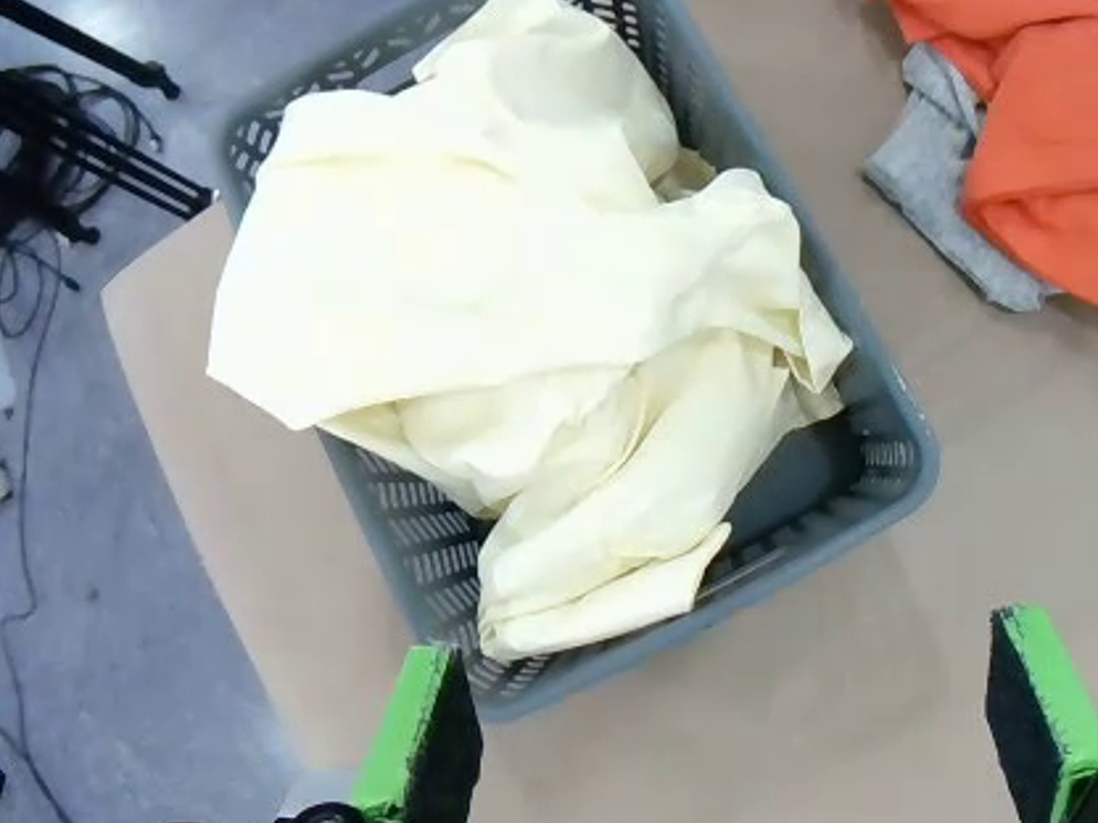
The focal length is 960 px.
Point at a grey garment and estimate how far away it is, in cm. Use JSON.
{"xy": [917, 170], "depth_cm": 49.2}
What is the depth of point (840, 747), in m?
0.48
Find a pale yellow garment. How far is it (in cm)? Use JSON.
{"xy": [489, 278], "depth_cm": 35.1}
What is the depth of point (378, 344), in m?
0.36
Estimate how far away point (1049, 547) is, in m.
0.48
